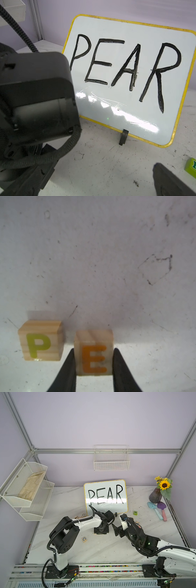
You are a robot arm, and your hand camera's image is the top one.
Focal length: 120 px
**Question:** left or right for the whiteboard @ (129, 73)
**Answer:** Pretty sure it's right.

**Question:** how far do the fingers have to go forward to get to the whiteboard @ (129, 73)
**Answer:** 25.2 centimeters ahead.

